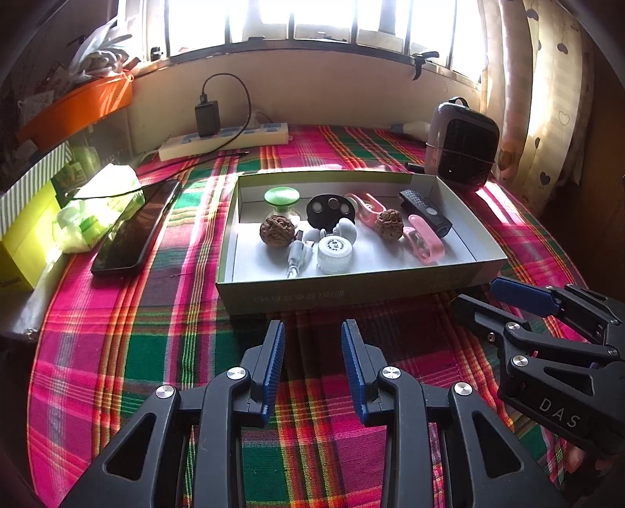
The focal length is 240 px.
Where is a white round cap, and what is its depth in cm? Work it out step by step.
Location: (333, 254)
Endpoints: (317, 253), (351, 256)
Span in pixels = sqrt((351 - 317)^2 + (256 - 253)^2) = 34 px
Physical span ≈ 2.6 cm
Distance = focal length * physical span / span in pixels = 240 * 2.6 / 34 = 18.4 cm
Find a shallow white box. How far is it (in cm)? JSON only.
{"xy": [252, 283], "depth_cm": 13.9}
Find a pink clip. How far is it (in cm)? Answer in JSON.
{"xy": [428, 247], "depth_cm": 19.2}
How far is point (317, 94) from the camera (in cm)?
44.6
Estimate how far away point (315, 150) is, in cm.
38.2
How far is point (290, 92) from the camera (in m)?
0.432
